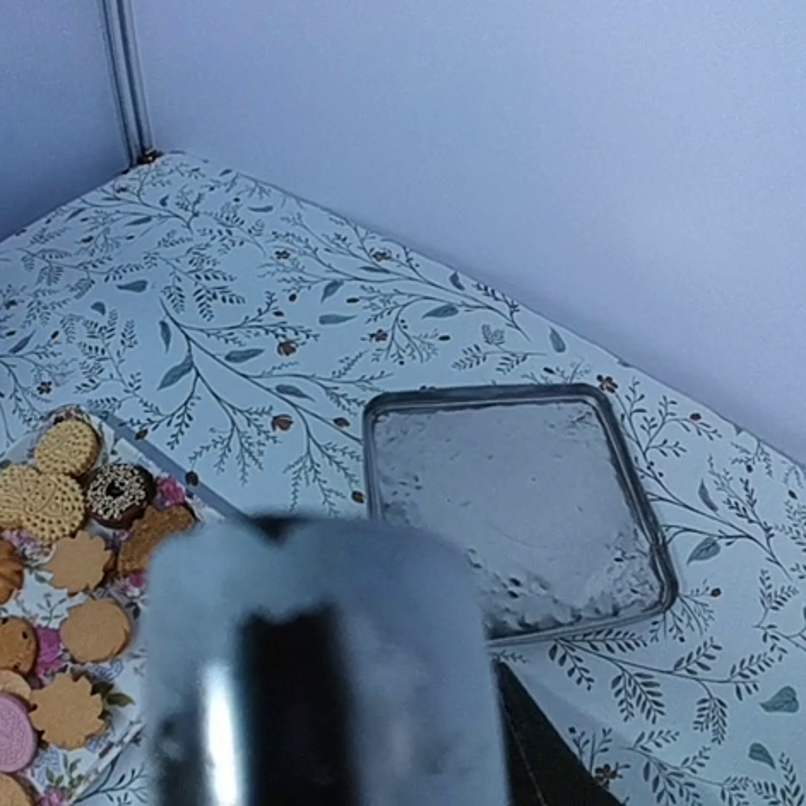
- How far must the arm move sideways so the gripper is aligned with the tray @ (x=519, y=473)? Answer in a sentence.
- The lateral move that lines the hand up with the tray @ (x=519, y=473) is 0.096m to the right.
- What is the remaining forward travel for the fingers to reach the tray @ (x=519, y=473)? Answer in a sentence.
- The fingertips would come level with the tray @ (x=519, y=473) after a forward move of 0.257m.
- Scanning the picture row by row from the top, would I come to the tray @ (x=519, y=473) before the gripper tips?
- Yes.
